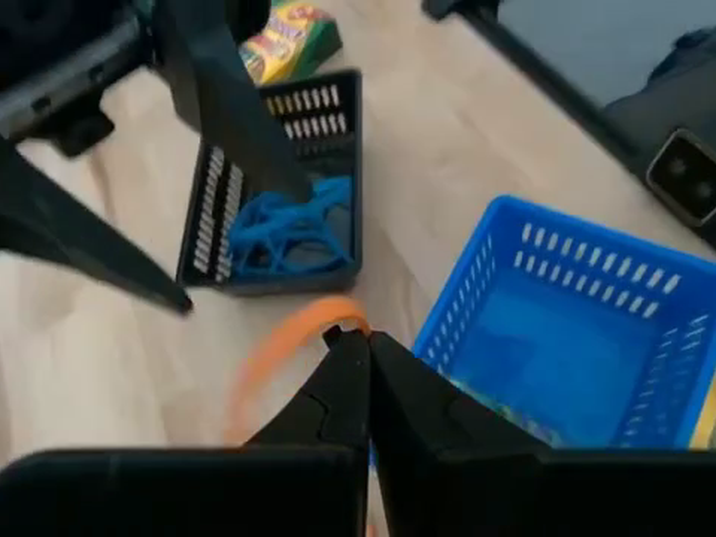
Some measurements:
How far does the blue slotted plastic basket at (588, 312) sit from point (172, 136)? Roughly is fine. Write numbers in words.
Thirty-five centimetres.

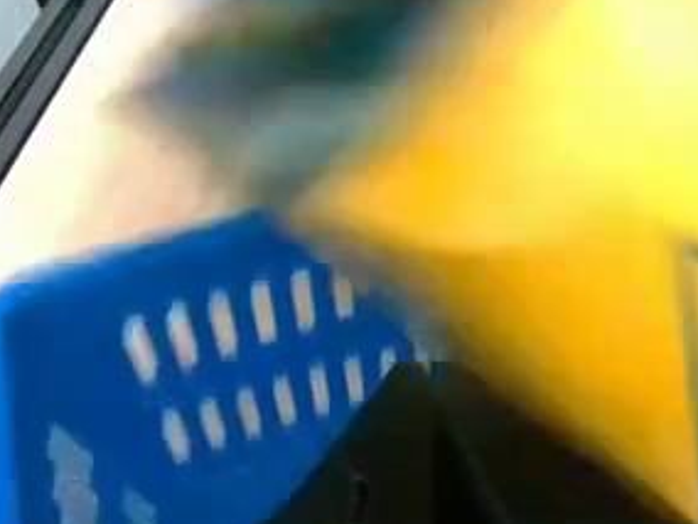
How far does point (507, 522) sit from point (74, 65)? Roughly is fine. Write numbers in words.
Twenty-two centimetres.

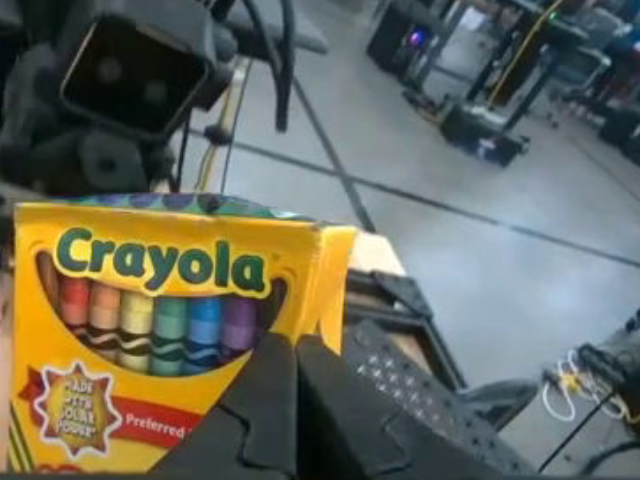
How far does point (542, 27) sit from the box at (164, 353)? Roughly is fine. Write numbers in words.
Four hundred eighty-two centimetres.

